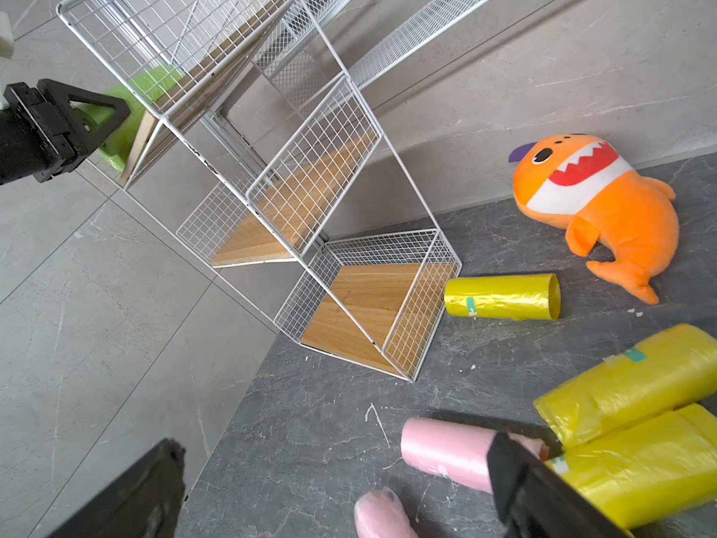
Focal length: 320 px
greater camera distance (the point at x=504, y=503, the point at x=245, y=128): the point at x=245, y=128
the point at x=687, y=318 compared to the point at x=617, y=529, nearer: the point at x=617, y=529
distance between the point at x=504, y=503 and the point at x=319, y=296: 65.0 centimetres
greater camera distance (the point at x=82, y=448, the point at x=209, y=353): the point at x=209, y=353
